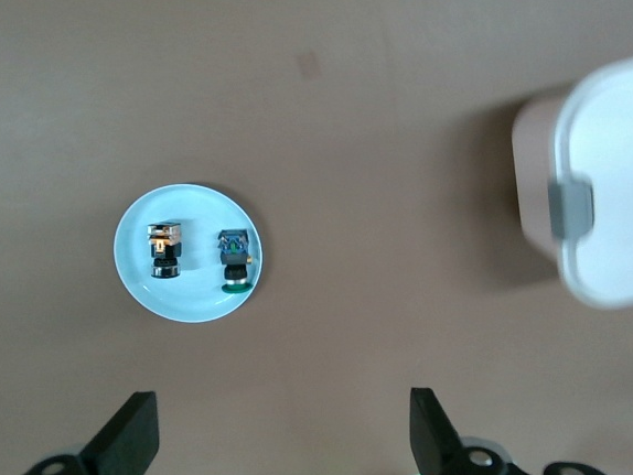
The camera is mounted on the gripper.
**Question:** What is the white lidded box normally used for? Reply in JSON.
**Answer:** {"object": "white lidded box", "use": "storing things"}

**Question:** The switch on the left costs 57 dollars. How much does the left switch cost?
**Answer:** 57 dollars

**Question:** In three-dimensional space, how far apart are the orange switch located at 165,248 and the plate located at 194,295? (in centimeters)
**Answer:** 8.8 centimeters.

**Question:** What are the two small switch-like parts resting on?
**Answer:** They are resting on a round light blue plate.

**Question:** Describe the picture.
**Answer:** Two small switch-like parts sit on a round light blue plate on a grey-brown surface, with a white lidded box at the right and dark gripper fingers at the bottom.

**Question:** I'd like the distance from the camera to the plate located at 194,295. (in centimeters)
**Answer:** 57.1 centimeters.

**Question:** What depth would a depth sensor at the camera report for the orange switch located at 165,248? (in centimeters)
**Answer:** 51.4 centimeters.

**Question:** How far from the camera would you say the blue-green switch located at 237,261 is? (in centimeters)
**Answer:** 53.2 centimeters.

